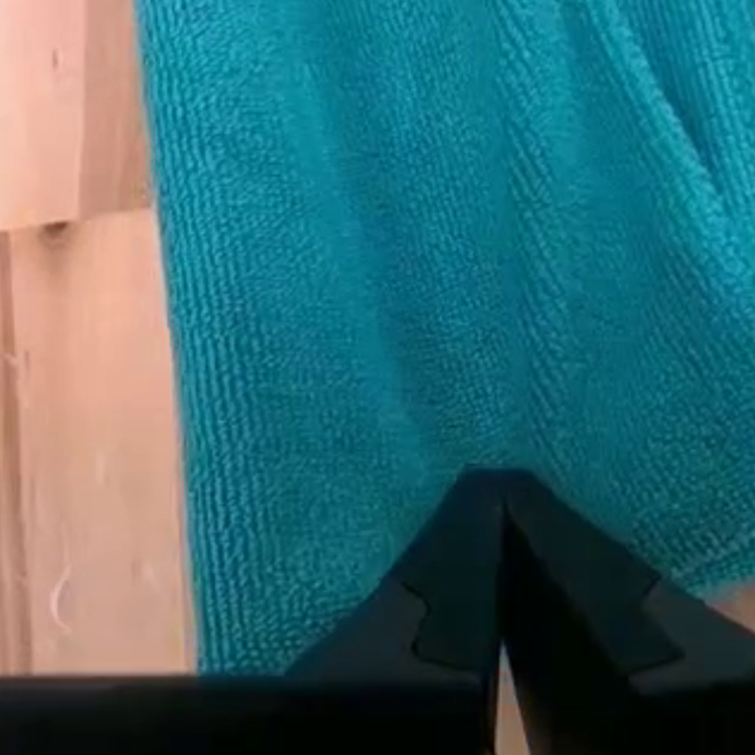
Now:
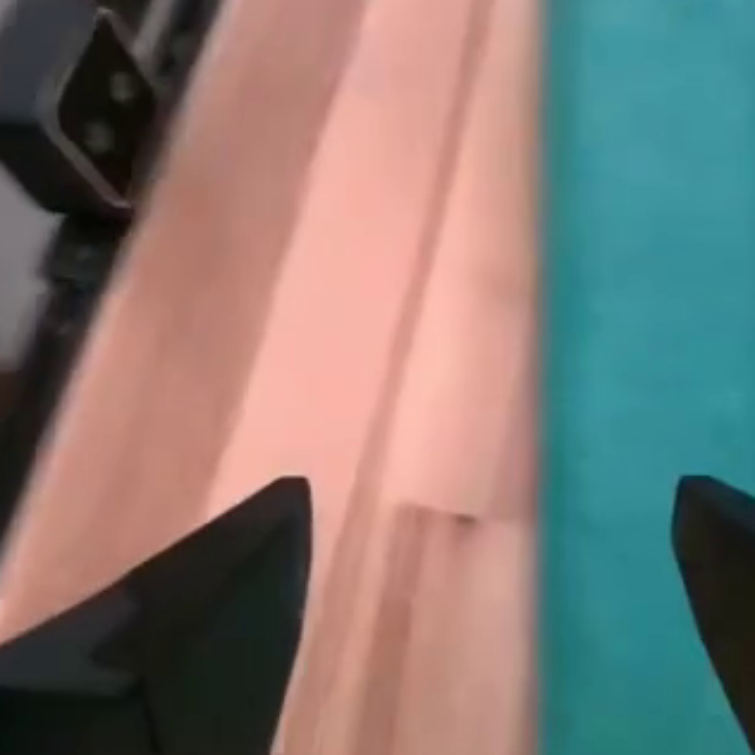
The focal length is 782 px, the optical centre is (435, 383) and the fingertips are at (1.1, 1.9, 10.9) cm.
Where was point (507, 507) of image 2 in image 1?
[109, 197]
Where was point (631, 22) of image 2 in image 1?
out of view
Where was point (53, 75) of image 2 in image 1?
out of view
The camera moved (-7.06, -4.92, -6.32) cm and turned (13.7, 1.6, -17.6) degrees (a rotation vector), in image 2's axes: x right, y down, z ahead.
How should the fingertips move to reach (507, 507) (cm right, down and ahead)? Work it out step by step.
In image 1: (109, 197)
Lens distortion: small
Without the rotation = (109, 197) rotated by (-13.7, -1.6, 17.6) degrees = (139, 294)
Disparity in x = 139 - 507 = -368 px
Pixels from centre = 139 - 435 = -296 px
Depth = (focal length × move right - pixels from centre × move ahead) / disparity = (782 × (-7.06) - (-296) × (-6.32)) / (-368) = (-5520.92 - 1870.72) / (-368) = -7391.64 / (-368) = 20.1 cm
Right of the camera = (x - centre x) × depth / focal length = (507 - 435) × 20.1 / 782 = 1.9 cm
Down from the camera = (y - centre y) × depth / focal length = (507 - 383) × 20.1 / 782 = 3.2 cm
Offset = (right, down, depth) - fingertips = (1.9, 3.2, 20.1) - (1.1, 1.9, 10.9) = (0.8, 1.3, 9.2) cm
Would the fingertips close on that exact spot? no
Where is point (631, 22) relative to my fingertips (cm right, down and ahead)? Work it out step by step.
In image 1: out of view, so can't triangulate
Depth ≈ 25.9 cm
Right of the camera ≈ 6.6 cm
Down from the camera ≈ -12.1 cm
Offset = (right, down, depth) - fingertips = (6.6, -12.1, 25.9) - (1.1, 1.9, 10.9) = (5.5, -14.0, 15.0) cm
Would the fingertips close on that exact spot? no
